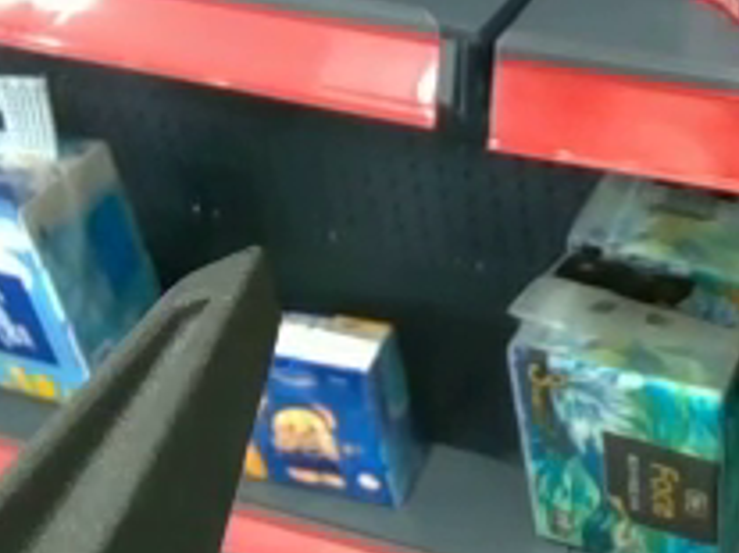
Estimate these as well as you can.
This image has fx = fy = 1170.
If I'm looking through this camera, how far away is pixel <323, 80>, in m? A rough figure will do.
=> 0.53 meters.
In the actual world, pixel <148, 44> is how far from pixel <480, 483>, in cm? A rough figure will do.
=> 37 centimeters.
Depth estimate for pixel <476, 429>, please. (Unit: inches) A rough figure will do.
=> 33 inches.
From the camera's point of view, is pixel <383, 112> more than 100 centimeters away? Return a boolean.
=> False
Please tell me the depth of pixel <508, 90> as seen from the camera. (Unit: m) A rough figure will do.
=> 0.50 meters.
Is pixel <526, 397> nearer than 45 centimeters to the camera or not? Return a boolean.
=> False
